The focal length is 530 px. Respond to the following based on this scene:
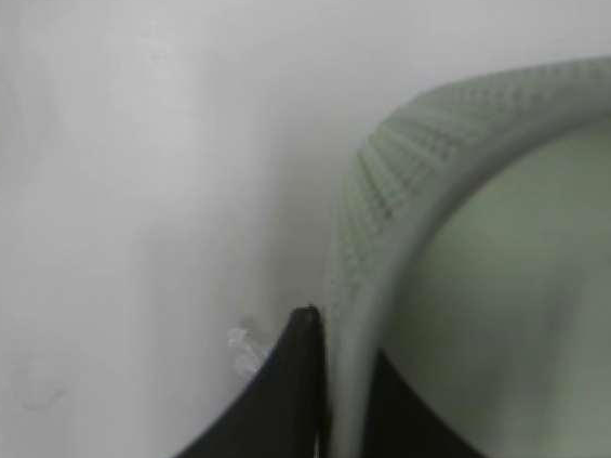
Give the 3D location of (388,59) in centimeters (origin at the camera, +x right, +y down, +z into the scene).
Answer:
(3.1, -6.3, 19.5)

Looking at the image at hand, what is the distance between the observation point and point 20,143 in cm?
19.1

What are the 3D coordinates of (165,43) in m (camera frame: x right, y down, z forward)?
(-0.049, -0.065, 0.187)

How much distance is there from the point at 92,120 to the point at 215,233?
2.35 inches

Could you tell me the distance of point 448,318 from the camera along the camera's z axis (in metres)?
0.159

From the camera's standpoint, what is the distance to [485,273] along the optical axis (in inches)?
6.14

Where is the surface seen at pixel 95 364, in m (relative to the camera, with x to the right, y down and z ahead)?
(-0.083, 0.053, 0.215)

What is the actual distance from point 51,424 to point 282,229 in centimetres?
12.2

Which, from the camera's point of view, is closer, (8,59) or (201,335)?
(8,59)

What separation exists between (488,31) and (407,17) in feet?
0.103

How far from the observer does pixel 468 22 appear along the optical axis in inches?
7.65

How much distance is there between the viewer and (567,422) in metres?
0.169

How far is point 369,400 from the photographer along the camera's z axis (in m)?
0.082

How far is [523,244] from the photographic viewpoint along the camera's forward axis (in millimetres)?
154

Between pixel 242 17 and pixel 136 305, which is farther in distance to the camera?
pixel 136 305

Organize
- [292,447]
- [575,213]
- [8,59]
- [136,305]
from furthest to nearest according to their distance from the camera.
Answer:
[136,305]
[8,59]
[575,213]
[292,447]

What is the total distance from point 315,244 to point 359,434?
0.137 metres

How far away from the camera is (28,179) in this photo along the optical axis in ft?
0.639

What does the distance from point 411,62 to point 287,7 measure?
5.0 centimetres

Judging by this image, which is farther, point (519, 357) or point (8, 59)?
point (8, 59)

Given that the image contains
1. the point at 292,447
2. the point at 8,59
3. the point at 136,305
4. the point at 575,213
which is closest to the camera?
the point at 292,447

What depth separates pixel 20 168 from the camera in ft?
0.635

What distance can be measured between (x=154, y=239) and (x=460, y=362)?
118 mm
